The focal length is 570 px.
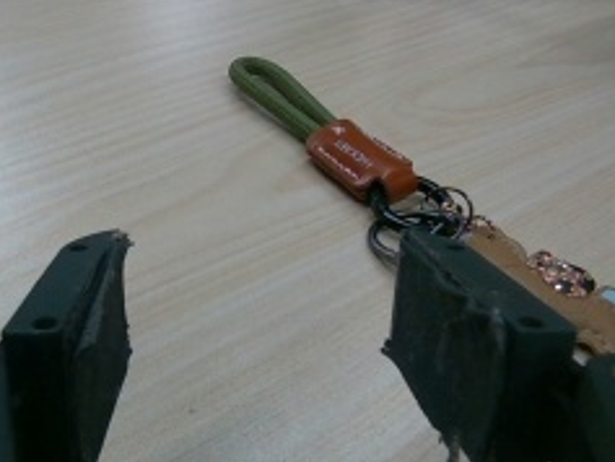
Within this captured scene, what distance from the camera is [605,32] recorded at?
1.088 feet

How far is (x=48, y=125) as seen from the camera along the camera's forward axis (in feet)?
0.698

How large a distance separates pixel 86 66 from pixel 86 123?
0.051m

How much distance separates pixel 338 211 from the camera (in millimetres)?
195

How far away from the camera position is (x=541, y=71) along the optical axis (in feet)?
0.946

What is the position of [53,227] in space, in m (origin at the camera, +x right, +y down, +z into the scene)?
(-0.082, -0.001, 0.171)

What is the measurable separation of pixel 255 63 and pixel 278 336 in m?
0.138

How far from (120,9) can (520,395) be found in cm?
30.3

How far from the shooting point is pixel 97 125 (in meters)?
0.217

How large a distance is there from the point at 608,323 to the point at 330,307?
0.237 feet

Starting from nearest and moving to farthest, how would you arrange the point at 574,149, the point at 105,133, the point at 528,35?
1. the point at 105,133
2. the point at 574,149
3. the point at 528,35

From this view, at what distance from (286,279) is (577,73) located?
0.201 meters

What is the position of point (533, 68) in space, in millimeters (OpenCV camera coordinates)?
(106, -78, 289)

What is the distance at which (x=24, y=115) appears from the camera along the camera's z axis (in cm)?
21.6

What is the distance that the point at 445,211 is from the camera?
0.614 ft

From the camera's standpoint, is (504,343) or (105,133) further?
(105,133)

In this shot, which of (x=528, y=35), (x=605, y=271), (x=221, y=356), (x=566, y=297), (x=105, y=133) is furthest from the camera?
(x=528, y=35)

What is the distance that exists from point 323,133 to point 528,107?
0.105 metres

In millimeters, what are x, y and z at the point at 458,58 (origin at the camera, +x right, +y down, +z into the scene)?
(72, -85, 292)

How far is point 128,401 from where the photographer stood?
0.432 ft

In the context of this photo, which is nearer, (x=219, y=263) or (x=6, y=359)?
(x=6, y=359)

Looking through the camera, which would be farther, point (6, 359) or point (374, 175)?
point (374, 175)

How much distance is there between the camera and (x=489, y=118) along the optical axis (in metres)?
0.250
